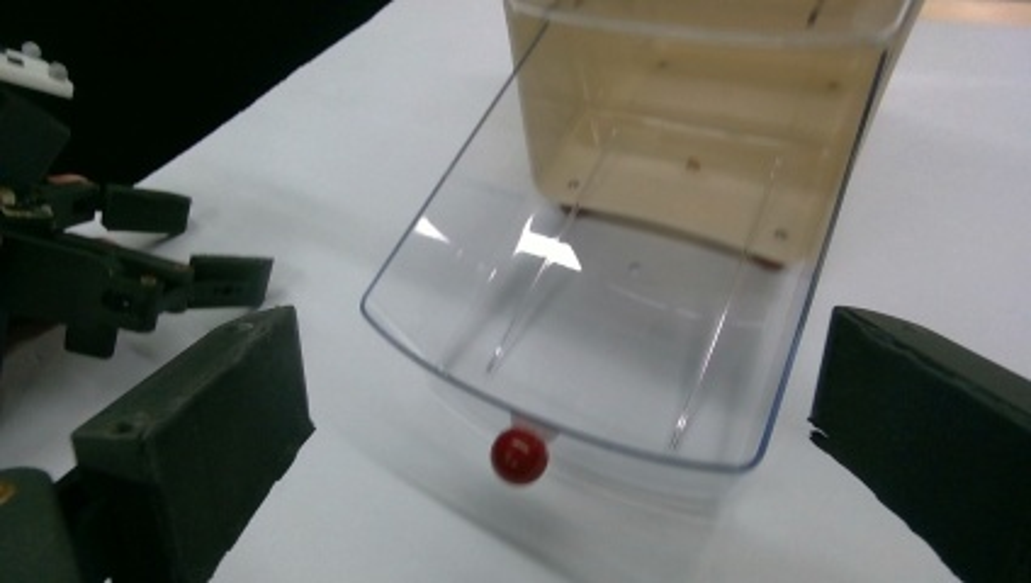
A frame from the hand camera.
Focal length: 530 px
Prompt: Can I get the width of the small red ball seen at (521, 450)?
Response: About 1.7 cm.

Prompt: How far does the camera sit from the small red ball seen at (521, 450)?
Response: 15.8 cm.

